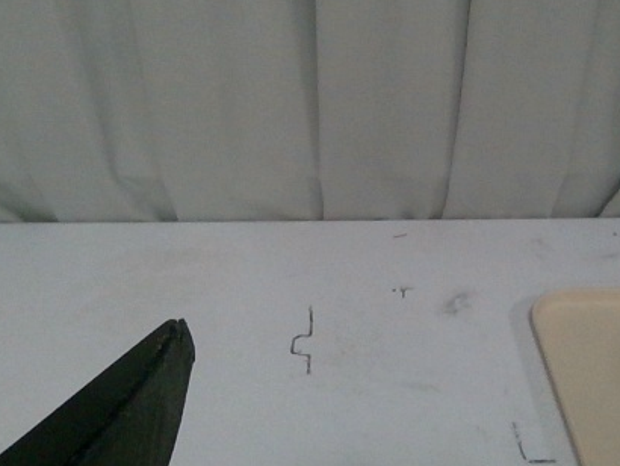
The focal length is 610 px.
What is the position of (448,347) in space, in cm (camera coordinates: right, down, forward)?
(10.5, 8.6, 45.4)

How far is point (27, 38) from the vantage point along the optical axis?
19.08 inches

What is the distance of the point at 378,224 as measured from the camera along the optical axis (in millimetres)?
601

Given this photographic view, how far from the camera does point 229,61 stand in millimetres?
489

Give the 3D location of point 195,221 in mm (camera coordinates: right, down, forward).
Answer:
(-112, -12, 614)

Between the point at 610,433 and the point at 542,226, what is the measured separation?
9.85 inches

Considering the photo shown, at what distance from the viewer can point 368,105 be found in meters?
0.503

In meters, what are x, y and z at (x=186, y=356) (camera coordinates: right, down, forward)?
(-0.020, 0.020, 0.103)

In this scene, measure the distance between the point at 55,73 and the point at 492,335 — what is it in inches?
16.06

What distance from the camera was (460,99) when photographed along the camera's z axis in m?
0.495

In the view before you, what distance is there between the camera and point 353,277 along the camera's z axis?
0.532m

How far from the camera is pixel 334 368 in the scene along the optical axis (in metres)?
0.445

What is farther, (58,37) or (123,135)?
(123,135)

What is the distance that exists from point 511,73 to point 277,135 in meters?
0.207

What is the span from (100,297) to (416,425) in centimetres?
28.8

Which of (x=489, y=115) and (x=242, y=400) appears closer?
(x=242, y=400)

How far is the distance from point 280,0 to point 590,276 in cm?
35.2

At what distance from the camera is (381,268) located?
540mm

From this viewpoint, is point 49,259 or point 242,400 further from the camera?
point 49,259

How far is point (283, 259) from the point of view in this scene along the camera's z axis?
0.560m

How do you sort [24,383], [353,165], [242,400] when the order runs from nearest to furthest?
1. [242,400]
2. [24,383]
3. [353,165]

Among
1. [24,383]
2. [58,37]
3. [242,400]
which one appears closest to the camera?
[242,400]

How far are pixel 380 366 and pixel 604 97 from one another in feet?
0.989
